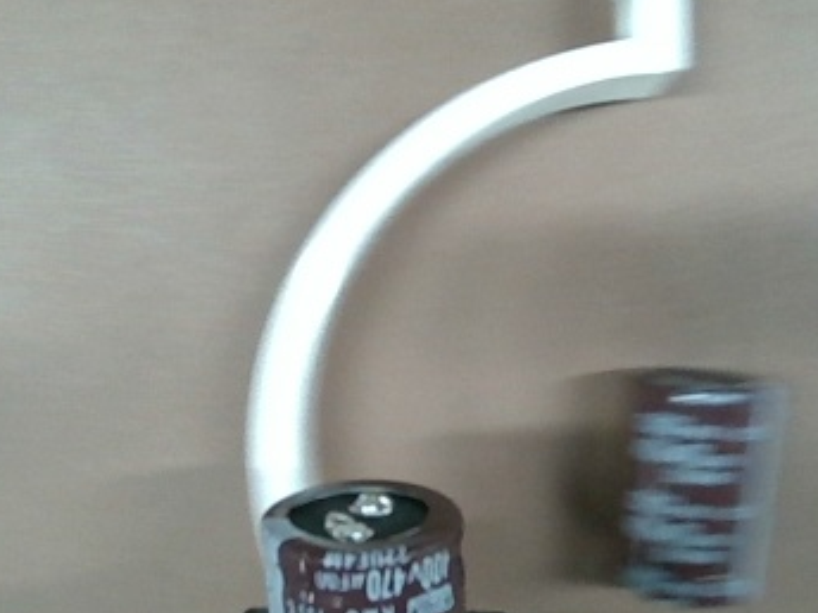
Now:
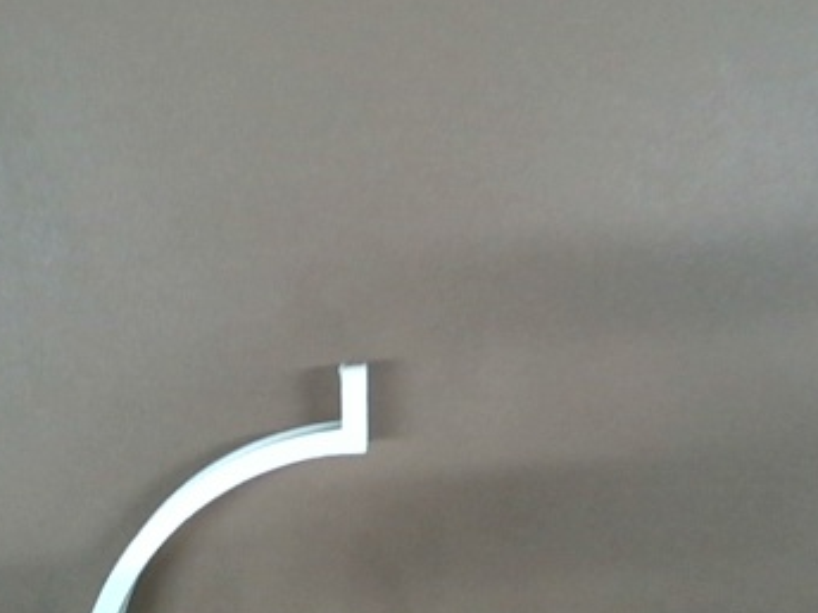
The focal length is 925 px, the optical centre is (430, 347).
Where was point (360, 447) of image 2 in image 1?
[670, 66]
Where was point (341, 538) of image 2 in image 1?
[618, 241]
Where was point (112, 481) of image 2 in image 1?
[299, 158]
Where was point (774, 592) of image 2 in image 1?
out of view
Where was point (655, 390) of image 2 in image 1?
out of view
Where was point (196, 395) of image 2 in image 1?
[413, 32]
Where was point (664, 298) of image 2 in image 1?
out of view
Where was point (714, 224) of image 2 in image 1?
out of view
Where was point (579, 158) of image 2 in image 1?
out of view
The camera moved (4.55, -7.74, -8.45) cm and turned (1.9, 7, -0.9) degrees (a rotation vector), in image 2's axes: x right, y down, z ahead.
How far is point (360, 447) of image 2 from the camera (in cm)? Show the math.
In image 1: (670, 66)
Lens distortion: small
With the camera's turn undone = (670, 66) rotated by (-1.9, -7, 0.9) degrees = (555, 108)
Parallax in y = 108 - 447 = -339 px
Pixels from centre = 108 - 347 = -239 px
Depth = (focal length * move down - pixels from centre * move ahead) / parallax = (925 * (-7.74) - (-239) * (-8.45)) / (-339) = (-7159.5 - 2019.55) / (-339) = -9179.05 / (-339) = 27.1 cm
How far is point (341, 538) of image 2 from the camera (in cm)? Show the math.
In image 1: (618, 241)
Lens distortion: small
With the camera's turn undone = (618, 241) rotated by (-1.9, -7, 0.9) degrees = (504, 276)
Parallax in y = 276 - 538 = -262 px
Pixels from centre = 276 - 347 = -71 px
Depth = (focal length * move down - pixels from centre * move ahead) / parallax = (925 * (-7.74) - (-71) * (-8.45)) / (-262) = (-7159.5 - 599.95) / (-262) = -7759.45 / (-262) = 29.6 cm
